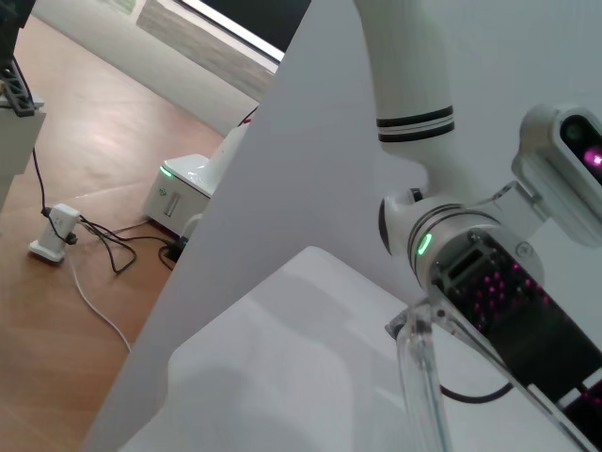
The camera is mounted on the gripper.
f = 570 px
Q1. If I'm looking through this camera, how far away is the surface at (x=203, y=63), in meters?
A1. Roughly 4.451m.

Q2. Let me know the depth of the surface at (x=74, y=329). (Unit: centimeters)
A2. Roughly 149.3cm.

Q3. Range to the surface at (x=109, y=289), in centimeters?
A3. Roughly 171.5cm.

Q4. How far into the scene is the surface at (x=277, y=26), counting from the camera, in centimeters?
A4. Roughly 430.7cm.

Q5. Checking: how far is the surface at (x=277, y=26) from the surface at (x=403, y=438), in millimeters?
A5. Roughly 4200mm.

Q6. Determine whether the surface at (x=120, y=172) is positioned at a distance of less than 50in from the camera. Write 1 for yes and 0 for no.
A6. 0

